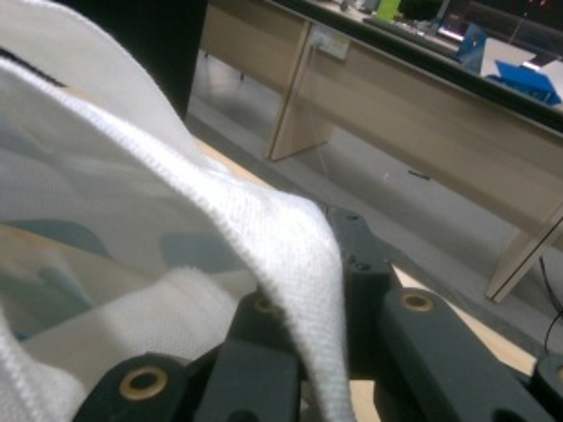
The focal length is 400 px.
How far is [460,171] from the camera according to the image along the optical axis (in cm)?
152.3

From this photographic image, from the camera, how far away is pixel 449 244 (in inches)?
73.75

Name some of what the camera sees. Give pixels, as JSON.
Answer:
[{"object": "tote bag", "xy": [122, 159]}]

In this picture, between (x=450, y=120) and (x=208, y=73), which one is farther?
(x=208, y=73)

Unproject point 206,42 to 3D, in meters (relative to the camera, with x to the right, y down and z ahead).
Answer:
(-0.372, -0.840, 1.972)

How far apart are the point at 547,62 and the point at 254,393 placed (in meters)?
1.75

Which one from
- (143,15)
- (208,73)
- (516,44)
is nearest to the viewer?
(143,15)

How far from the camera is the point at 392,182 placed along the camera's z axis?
221.3 cm

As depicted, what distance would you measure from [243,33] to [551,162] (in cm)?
136.3

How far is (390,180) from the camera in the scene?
2.22 m

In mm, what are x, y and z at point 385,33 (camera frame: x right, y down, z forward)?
(277, -475, 1056)

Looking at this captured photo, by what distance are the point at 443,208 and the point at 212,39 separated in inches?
58.84

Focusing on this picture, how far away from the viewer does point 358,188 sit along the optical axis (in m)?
2.05

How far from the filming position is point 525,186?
1.41 m

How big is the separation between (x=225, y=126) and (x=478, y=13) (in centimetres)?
130.0

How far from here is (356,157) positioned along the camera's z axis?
2332 millimetres

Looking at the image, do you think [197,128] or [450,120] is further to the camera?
[197,128]

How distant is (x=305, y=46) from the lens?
5.443 feet
